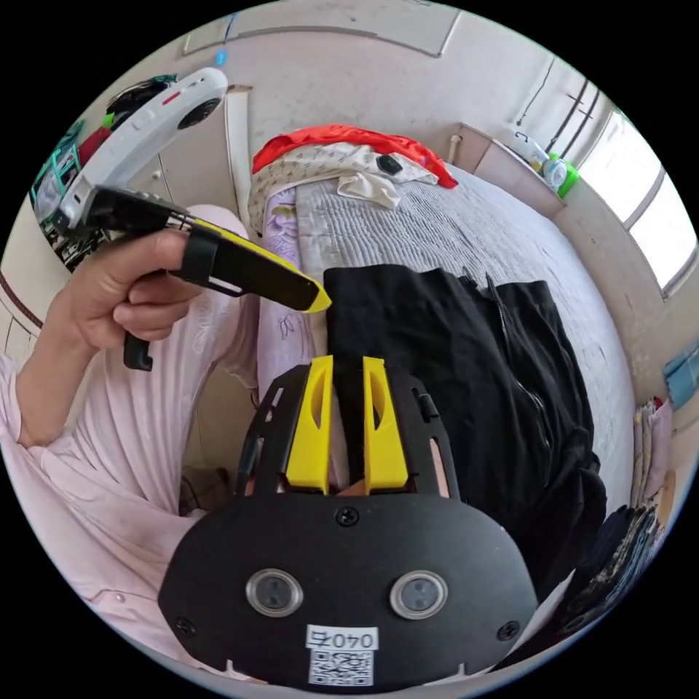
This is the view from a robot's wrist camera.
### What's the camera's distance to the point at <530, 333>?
9.1 inches

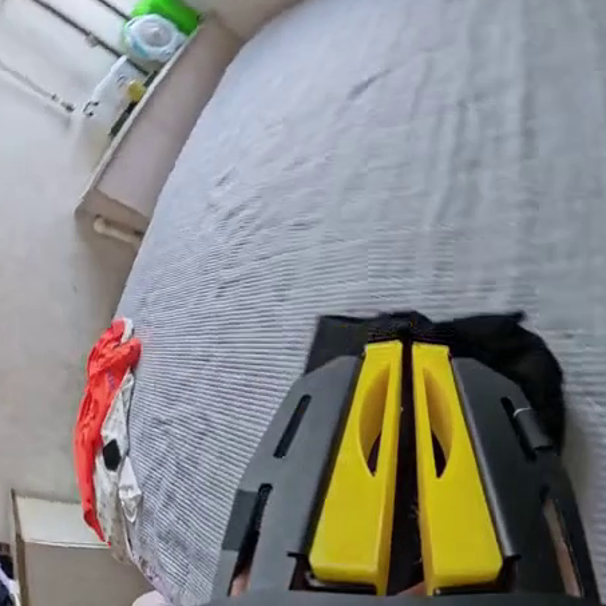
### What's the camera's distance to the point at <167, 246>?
41.9 inches

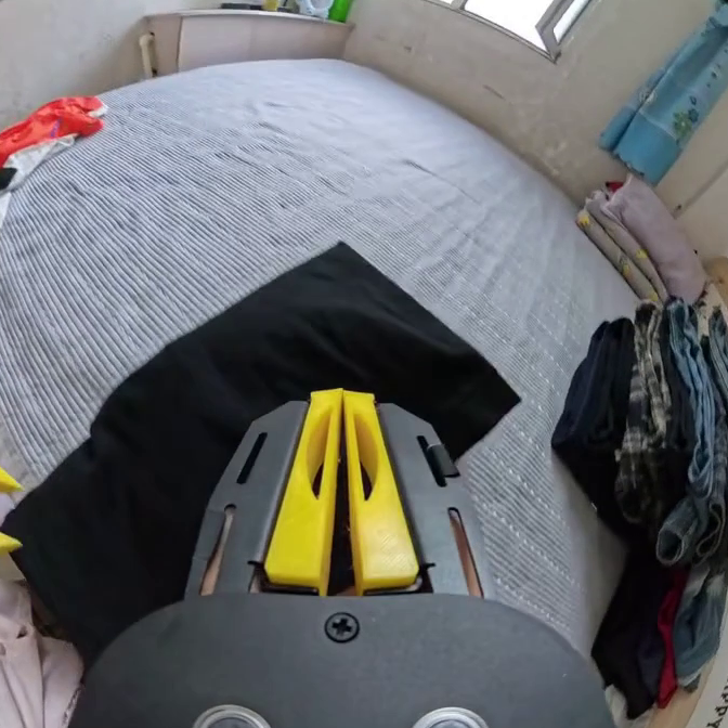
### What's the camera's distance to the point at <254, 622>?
1.5 inches

